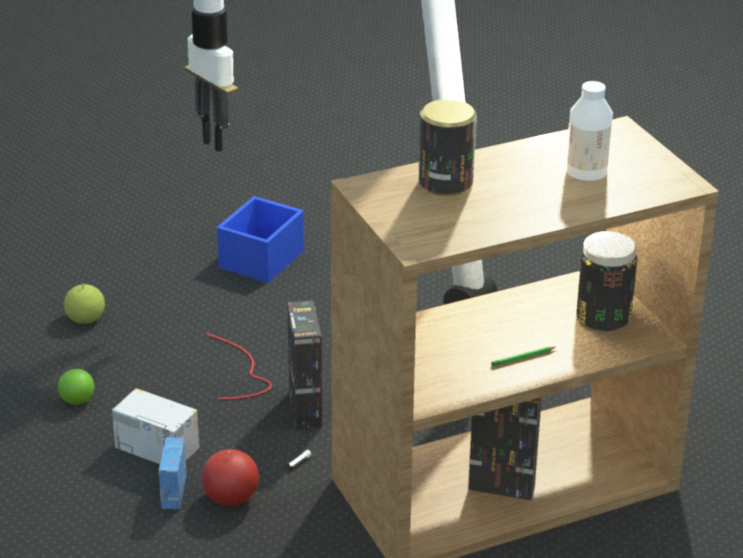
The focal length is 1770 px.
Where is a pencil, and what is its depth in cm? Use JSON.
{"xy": [522, 356], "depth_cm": 247.0}
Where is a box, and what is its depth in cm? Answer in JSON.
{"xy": [506, 450], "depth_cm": 256.5}
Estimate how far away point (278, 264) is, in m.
3.14
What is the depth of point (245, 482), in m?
2.58
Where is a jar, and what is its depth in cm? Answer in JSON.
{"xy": [606, 281], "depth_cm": 248.2}
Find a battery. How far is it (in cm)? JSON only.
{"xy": [299, 460], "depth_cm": 269.3}
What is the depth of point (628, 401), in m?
2.70
